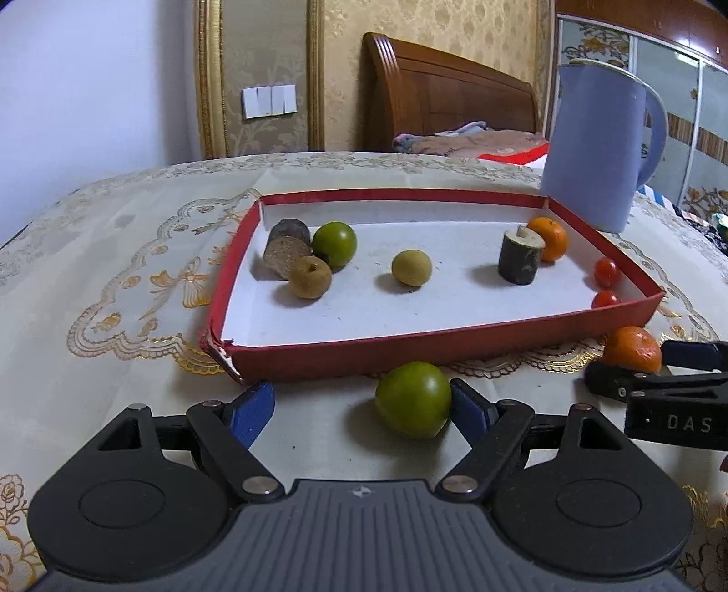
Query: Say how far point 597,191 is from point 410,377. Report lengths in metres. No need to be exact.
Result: ~0.40 metres
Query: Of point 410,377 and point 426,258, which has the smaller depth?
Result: Point 410,377
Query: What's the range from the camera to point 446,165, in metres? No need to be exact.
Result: ~0.55 metres
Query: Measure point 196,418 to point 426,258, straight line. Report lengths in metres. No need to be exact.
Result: ~0.19 metres
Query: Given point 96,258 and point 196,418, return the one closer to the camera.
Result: Point 196,418
